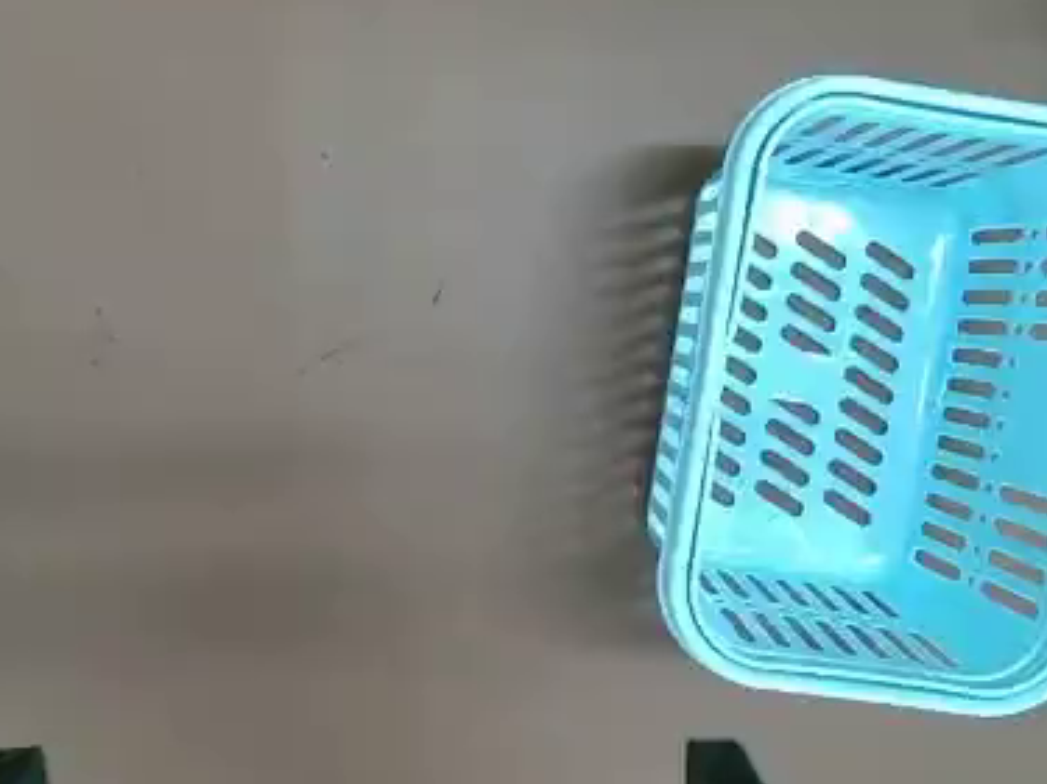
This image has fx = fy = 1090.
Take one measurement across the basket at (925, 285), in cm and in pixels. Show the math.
Real size ~ 27.1 cm
Edge pixels: (856, 699), (955, 96)
Size in the image = sqrt((955 - 856)**2 + (699 - 96)**2) = 611 px
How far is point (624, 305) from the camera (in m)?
0.620
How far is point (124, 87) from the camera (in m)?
0.605
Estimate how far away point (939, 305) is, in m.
0.613
